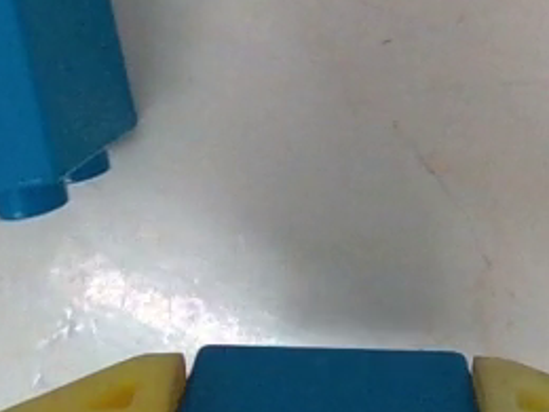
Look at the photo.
> In three-dimensional space, how far apart are point x=275, y=212 and point x=547, y=193? Roughly is fine. Tell me briefly.
My estimate is 41 millimetres.
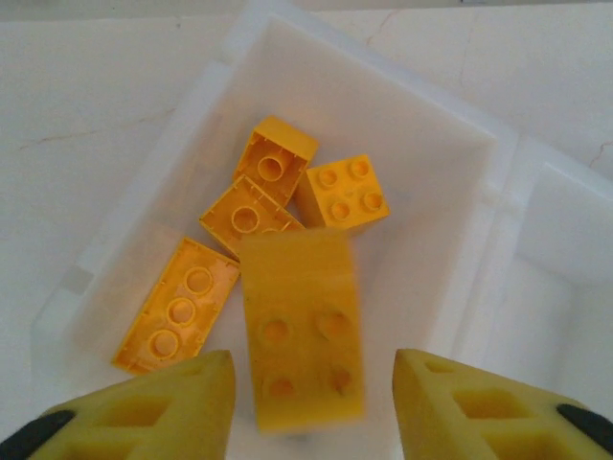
> In three-dimensional space, how far apart are point x=246, y=71 and point x=174, y=125? Roughly is fine. Tell me briefly.
My estimate is 39 millimetres.
